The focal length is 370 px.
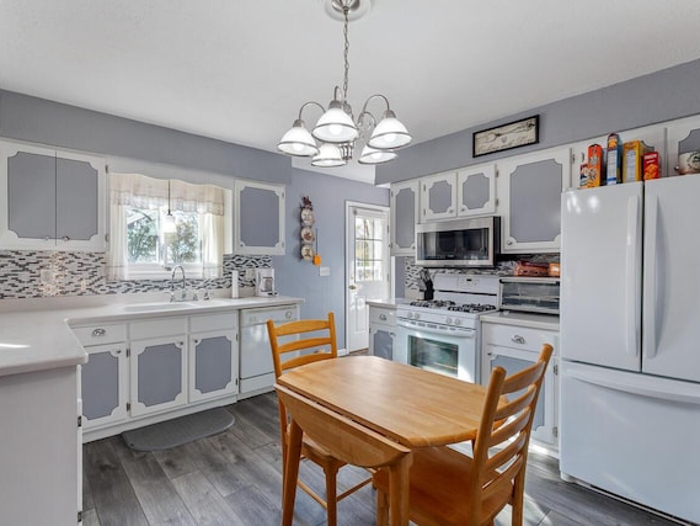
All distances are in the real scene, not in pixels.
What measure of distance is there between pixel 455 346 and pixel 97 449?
265cm

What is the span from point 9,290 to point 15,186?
0.74 m

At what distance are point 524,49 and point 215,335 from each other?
9.76 ft

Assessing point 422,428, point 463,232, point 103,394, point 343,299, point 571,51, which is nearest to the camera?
point 422,428

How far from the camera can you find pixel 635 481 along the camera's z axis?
1.97 meters

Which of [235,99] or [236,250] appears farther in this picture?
[236,250]

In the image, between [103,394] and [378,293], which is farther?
[378,293]

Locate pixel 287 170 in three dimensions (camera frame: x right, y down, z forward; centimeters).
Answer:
(-68, -100, 400)

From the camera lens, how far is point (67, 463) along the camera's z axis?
4.47 feet

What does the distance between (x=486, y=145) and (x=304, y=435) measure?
106 inches

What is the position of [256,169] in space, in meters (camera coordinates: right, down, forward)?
(-0.96, -0.96, 3.76)

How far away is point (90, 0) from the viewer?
1629 mm

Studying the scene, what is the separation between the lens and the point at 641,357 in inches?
76.4

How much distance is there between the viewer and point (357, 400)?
1444mm

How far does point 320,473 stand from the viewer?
7.44 feet

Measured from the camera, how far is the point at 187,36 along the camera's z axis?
6.23 ft

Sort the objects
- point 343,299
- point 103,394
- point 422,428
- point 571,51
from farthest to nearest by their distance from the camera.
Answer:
point 343,299 > point 103,394 > point 571,51 > point 422,428

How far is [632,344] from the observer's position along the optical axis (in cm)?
194

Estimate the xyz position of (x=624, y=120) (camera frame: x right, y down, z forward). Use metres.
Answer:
(1.80, -0.94, 2.47)

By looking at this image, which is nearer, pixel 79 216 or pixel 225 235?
pixel 79 216

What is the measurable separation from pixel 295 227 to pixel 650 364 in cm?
349

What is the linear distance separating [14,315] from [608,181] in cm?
386

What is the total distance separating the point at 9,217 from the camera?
245 centimetres
